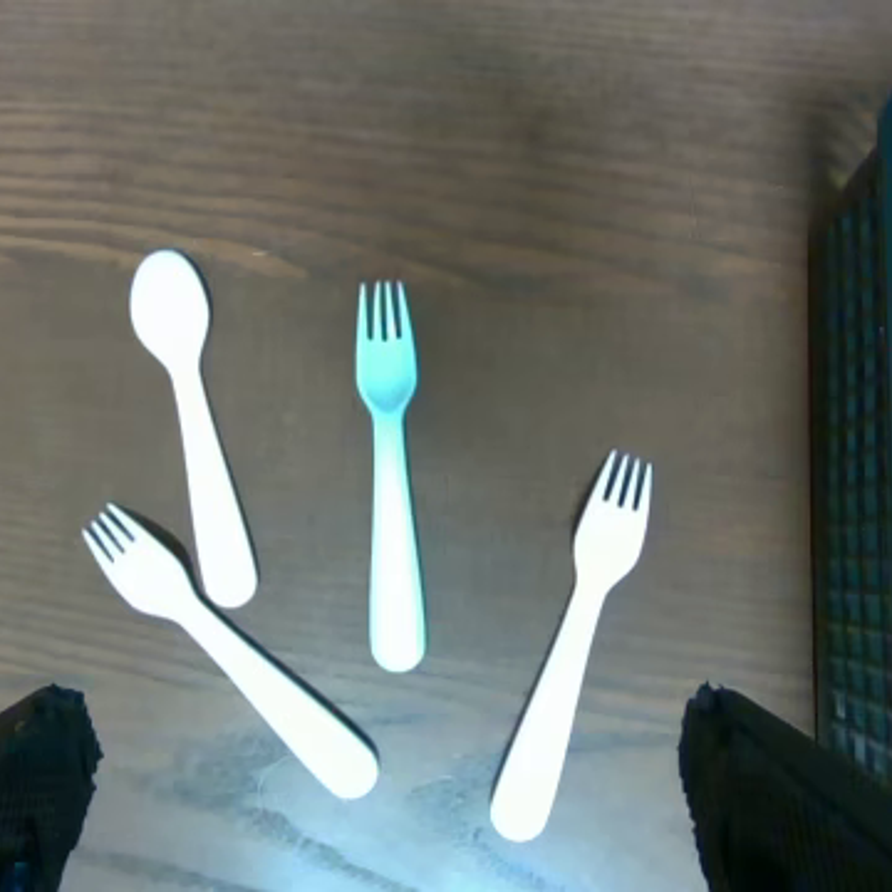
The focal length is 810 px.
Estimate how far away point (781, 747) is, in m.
0.076
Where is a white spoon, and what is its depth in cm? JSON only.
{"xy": [189, 447], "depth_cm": 34.8}
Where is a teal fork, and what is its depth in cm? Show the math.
Location: (390, 472)
Endpoints: (383, 281), (397, 672)
Span in pixels = sqrt((397 - 383)^2 + (672 - 281)^2) = 391 px
Physical span: about 16.5 cm
Distance = focal length * physical span / span in pixels = 810 * 16.5 / 391 = 34.2 cm
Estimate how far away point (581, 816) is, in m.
0.317
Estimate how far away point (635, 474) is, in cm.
33.3
